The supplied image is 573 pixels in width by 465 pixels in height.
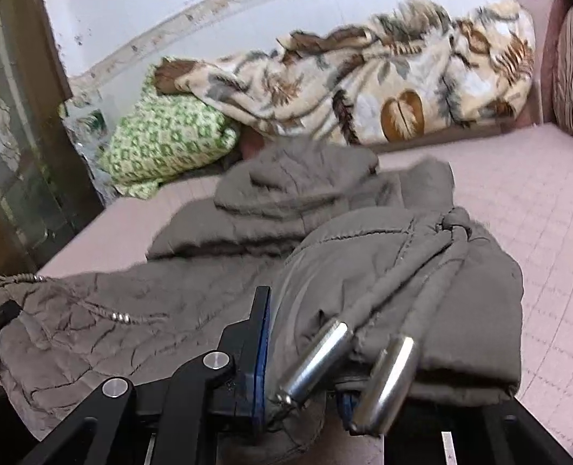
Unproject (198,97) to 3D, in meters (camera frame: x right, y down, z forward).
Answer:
(-0.242, -0.366, 0.832)

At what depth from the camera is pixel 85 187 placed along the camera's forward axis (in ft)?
4.216

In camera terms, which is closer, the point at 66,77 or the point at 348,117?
the point at 348,117

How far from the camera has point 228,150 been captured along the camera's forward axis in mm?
844

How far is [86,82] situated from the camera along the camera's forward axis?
1.240 metres

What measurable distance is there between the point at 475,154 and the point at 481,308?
25.21 inches

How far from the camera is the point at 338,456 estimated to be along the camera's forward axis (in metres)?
0.213

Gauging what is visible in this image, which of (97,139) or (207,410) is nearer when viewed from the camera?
(207,410)

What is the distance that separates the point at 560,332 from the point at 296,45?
93.2 cm

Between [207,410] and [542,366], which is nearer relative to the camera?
[207,410]

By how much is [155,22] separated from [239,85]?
591 mm

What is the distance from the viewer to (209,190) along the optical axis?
847 millimetres

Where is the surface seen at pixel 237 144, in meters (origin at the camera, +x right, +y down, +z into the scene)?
(-0.141, -0.250, 0.915)

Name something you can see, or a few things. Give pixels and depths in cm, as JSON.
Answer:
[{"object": "jacket", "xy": [355, 269], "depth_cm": 8.7}]

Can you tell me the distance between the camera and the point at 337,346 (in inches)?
2.84

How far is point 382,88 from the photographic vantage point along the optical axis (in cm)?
70.7

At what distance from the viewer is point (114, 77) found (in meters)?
1.196

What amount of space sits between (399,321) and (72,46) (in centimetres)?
172.6
